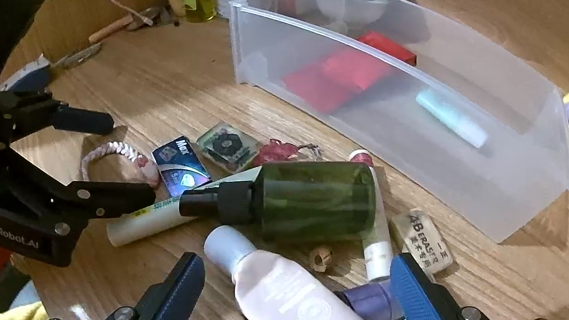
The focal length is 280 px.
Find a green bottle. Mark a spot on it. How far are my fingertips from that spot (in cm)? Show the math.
Where the fingertips would meet: at (298, 262), depth ≈ 12.9 cm
Green bottle: at (322, 201), depth ≈ 12.4 cm
Ahead = object depth - fingertip depth = 12.4 - 12.9 = -0.5 cm
Right of the fingertips ≈ 1.1 cm
Down from the fingertips ≈ -2.9 cm
Distance = √(ahead² + right² + down²) = √((-0.5)² + 1.1² + (-2.9)²) = 3.1 cm
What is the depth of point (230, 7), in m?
0.18
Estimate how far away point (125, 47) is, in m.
0.30
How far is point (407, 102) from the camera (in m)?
0.14
